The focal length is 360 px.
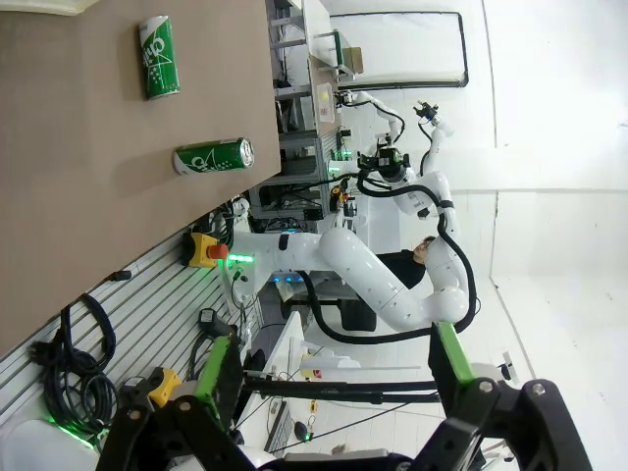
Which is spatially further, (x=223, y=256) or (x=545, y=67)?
(x=545, y=67)

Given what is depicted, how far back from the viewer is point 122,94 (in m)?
0.43

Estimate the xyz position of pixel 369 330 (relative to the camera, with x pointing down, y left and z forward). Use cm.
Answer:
(97.0, -58.1, 377.1)

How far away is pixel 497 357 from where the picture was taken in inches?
120.06

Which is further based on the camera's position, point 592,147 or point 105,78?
point 592,147

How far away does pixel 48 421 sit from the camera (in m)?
0.38

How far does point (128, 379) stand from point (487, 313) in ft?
12.91

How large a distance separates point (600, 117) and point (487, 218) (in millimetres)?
2131

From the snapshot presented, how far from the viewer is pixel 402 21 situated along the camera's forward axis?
3.58 meters

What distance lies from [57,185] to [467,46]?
442.4 cm

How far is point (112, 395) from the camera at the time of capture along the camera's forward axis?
20.11 inches

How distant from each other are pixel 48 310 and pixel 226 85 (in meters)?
0.62

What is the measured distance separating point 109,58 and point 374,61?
13.331 feet

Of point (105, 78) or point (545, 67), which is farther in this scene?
point (545, 67)

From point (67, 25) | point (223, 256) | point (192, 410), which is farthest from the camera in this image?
point (223, 256)

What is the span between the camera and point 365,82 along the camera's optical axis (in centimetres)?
396.9

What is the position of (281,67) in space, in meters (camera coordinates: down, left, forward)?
(-2.013, 0.406, 3.751)

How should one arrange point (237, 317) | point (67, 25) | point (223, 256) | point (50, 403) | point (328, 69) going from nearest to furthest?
point (67, 25)
point (50, 403)
point (223, 256)
point (237, 317)
point (328, 69)

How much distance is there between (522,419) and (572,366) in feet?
11.95

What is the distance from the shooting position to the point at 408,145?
162.10 inches

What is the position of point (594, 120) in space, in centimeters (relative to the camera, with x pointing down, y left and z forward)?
(-154.4, -353.6, 333.2)

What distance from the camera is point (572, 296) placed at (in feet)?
11.71

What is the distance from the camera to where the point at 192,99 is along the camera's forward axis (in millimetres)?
617
